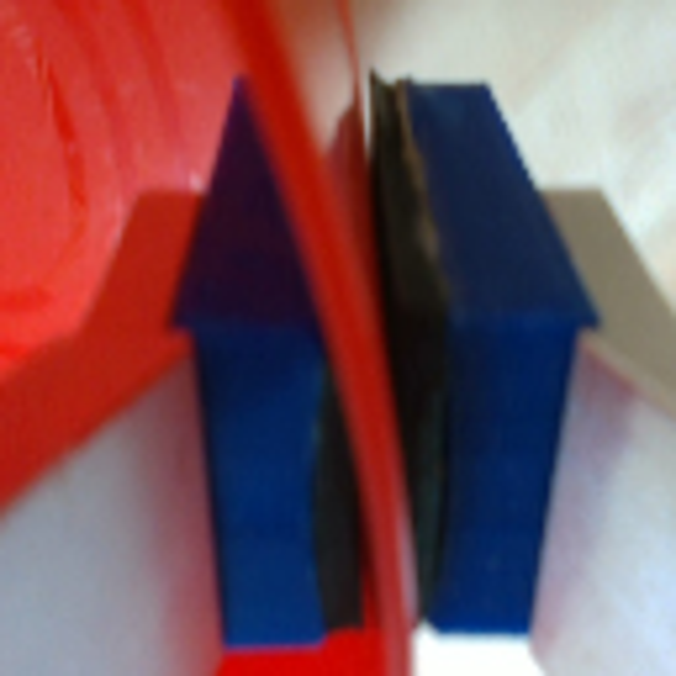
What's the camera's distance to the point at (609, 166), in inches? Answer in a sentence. I'd say 5.3 inches.
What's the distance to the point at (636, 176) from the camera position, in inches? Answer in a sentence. The point at (636, 176) sits about 5.3 inches away.
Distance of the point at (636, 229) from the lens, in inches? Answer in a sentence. That's 5.5 inches.
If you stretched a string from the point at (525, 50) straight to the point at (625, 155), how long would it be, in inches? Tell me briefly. About 1.1 inches, straight-line.
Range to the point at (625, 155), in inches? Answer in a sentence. That's 5.3 inches.
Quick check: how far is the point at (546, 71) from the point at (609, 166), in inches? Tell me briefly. Around 0.8 inches.
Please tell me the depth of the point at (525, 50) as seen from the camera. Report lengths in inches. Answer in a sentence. It's about 5.0 inches away.
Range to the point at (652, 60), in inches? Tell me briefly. Approximately 4.9 inches.
